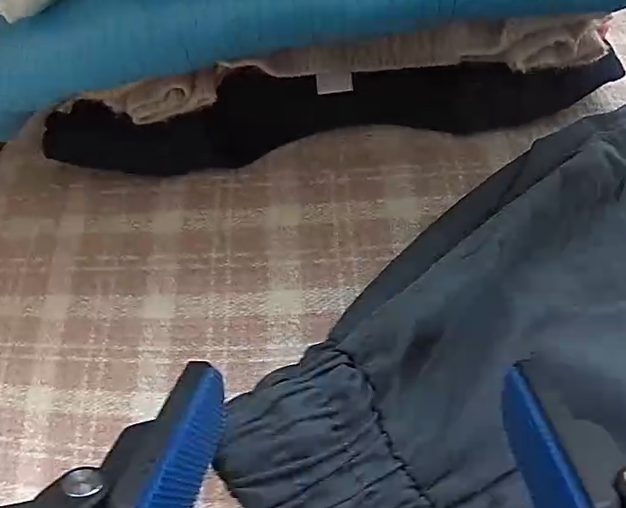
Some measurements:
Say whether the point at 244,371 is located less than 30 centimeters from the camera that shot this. Yes
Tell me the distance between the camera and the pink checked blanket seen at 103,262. 21.7 centimeters or so.
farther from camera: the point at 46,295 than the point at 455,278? Yes
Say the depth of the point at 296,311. Approximately 20.2 centimeters.
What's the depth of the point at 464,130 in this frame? 23.6 centimeters, roughly.
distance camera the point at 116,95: About 20.4 centimeters.
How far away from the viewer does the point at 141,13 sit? 16.5 centimeters or so.
